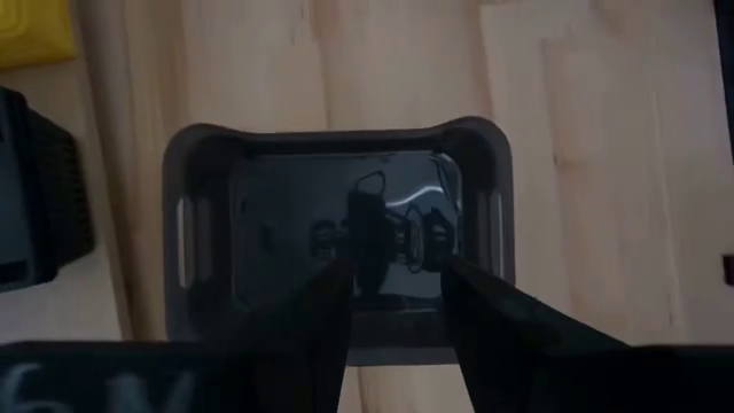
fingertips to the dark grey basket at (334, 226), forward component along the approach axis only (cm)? 19.3
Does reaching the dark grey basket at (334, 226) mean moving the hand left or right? left
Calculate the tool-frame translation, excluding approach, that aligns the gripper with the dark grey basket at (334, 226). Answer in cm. 4.1 to the left, 6.4 down
